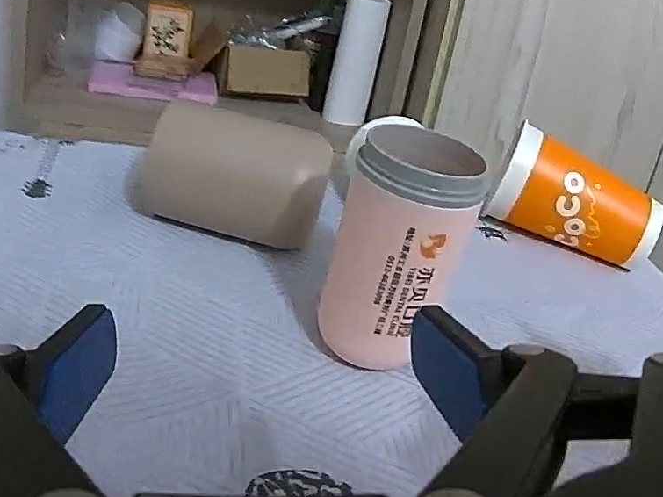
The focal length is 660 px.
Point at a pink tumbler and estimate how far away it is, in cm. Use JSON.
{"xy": [416, 190], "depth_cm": 27.0}
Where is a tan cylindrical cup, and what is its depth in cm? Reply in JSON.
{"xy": [231, 174], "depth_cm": 38.8}
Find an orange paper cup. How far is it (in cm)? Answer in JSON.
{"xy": [553, 194], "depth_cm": 45.4}
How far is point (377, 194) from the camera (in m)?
0.281
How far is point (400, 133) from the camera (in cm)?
31.2
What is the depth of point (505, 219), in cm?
48.5
